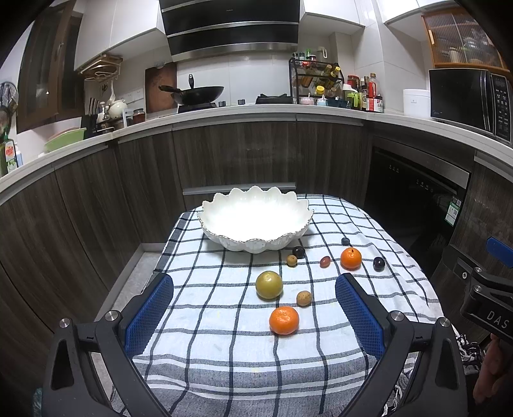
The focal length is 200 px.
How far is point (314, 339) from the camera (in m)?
0.24
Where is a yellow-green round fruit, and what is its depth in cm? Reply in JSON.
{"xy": [268, 285], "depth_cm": 30.8}
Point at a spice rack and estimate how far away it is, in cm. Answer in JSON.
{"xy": [316, 80], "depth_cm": 103.8}
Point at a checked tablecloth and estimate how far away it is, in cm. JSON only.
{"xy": [224, 340], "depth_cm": 25.1}
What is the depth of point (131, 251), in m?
1.03
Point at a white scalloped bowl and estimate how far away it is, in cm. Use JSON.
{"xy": [256, 239], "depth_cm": 36.4}
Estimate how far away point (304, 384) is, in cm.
18.4
